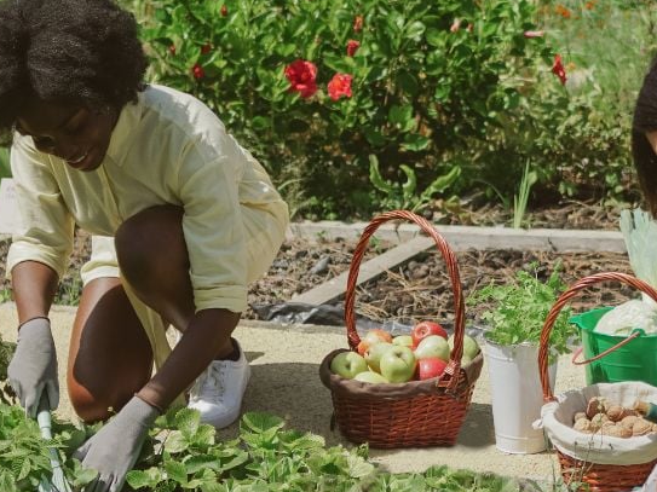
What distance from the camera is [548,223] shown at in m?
5.51

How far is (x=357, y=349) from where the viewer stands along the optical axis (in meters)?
3.43

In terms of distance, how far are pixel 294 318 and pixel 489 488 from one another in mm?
1922

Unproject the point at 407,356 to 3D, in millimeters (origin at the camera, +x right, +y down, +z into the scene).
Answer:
(196, 274, 3258)

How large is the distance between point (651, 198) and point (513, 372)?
88 centimetres

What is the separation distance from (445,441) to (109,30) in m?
1.31

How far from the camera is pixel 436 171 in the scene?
5842mm

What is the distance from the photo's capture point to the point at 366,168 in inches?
229

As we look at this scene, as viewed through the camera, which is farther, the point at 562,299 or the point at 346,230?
the point at 346,230

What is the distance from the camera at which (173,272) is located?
3.29 m

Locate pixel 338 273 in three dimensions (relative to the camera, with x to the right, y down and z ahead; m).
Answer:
(0.04, 0.11, 5.06)

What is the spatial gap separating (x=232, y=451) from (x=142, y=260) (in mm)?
665

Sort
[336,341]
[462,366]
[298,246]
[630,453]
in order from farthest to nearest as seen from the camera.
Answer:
[298,246]
[336,341]
[462,366]
[630,453]

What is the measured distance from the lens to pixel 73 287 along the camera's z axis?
4.86m

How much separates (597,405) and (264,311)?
190 centimetres

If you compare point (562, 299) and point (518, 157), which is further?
point (518, 157)

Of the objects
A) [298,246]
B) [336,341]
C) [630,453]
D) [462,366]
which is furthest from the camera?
[298,246]

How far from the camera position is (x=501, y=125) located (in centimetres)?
573

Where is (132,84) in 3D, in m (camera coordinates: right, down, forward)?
(-0.45, -0.38, 3.13)

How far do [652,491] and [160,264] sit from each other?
1457mm

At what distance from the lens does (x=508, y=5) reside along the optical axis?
5409 mm

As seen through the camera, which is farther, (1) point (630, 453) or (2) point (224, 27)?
(2) point (224, 27)

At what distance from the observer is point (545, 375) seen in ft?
9.67
